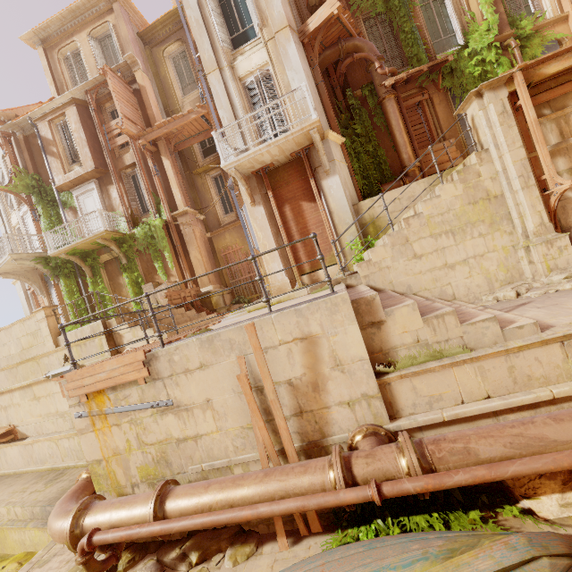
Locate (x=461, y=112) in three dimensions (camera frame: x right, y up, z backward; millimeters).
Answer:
(4296, 4252, -6996)

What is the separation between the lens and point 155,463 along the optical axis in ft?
16.2

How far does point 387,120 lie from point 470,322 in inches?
376

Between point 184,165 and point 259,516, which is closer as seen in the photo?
point 259,516

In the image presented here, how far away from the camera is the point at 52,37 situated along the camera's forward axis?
52.1 ft

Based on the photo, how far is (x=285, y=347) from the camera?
14.5 feet

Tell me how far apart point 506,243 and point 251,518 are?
729 centimetres

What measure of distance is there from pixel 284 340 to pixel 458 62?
12998 mm

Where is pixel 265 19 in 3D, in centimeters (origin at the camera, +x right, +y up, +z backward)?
(-69, 909, -975)

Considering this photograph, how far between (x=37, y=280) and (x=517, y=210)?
77.4ft

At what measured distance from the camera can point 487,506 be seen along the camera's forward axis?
3.73m

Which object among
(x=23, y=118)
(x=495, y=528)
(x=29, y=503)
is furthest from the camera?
(x=23, y=118)

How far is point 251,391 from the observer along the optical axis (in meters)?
4.20

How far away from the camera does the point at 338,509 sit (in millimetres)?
4383

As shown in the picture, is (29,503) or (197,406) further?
(29,503)

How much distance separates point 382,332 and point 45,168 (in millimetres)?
21236

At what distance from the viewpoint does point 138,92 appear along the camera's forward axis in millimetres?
15328

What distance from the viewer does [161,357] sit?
4820 mm

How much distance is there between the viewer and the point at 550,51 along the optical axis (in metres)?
10.9

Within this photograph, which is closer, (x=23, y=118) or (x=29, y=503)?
(x=29, y=503)

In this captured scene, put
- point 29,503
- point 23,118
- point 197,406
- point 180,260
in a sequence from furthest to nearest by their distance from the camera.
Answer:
point 23,118 → point 180,260 → point 29,503 → point 197,406

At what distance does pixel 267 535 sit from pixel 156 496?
1.87 meters

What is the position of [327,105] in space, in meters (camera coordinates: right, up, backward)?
(1.46, 6.34, -10.07)
